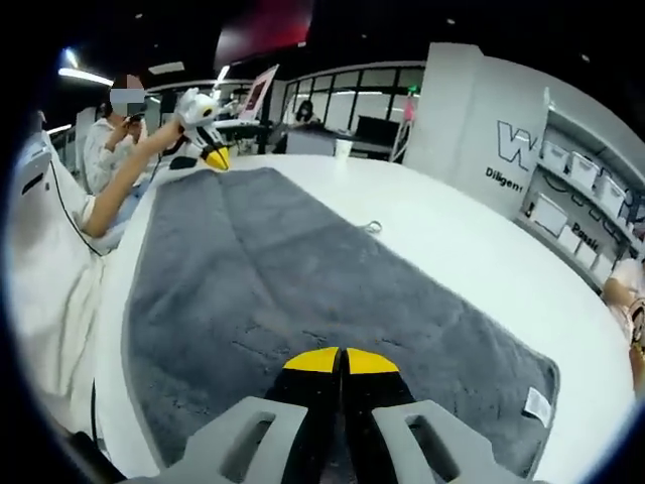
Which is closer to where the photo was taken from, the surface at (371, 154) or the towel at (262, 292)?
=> Going with the towel at (262, 292).
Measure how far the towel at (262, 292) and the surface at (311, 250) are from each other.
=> That's roughly 89 mm.
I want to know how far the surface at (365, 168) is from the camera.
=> I'd say 773 mm.
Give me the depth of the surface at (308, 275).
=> It's 214 mm away.
